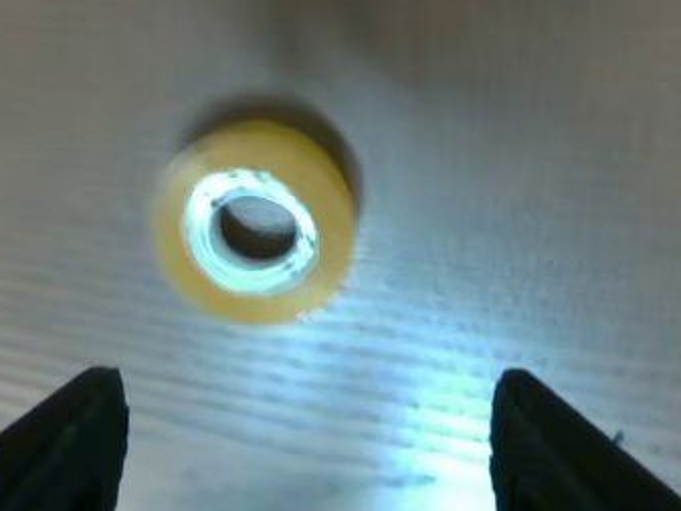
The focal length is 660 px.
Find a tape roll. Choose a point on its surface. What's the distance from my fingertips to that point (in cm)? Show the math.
Where the fingertips would meet: pixel (294, 404), depth ≈ 9.5 cm
Tape roll: pixel (257, 160), depth ≈ 17.0 cm
Forward = object depth - fingertip depth = 17.0 - 9.5 = 7.5 cm
Right of the fingertips ≈ -1.0 cm
Down from the fingertips ≈ -3.7 cm
Total distance = √(forward² + right² + down²) = √(7.5² + (-1.0)² + (-3.7)²) = 8.4 cm
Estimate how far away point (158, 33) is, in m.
0.184
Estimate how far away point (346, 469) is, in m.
0.208
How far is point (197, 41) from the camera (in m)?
0.183
